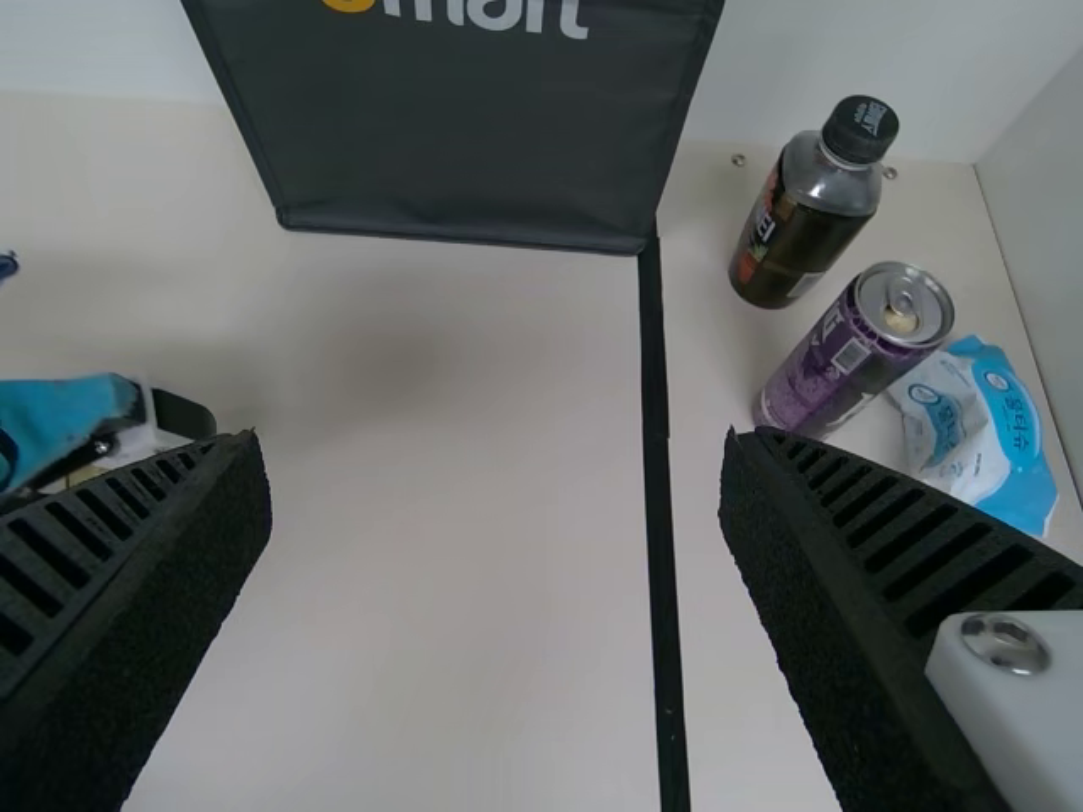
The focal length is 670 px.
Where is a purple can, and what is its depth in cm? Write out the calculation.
Location: (892, 313)
Endpoints: (817, 323), (884, 390)
Size in the image = sqrt((884 - 817)**2 + (390 - 323)**2) = 95 px
True size ~ 5.3 cm
Distance from the camera = focal length * true size / size in the image = 670 * 5.3 / 95 = 37.4 cm
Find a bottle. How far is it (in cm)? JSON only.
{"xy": [821, 190], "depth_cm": 42.1}
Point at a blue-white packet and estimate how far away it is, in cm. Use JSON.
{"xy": [972, 427], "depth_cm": 42.9}
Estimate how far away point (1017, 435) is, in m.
0.423
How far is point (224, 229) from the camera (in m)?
0.523
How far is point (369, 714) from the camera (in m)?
0.386
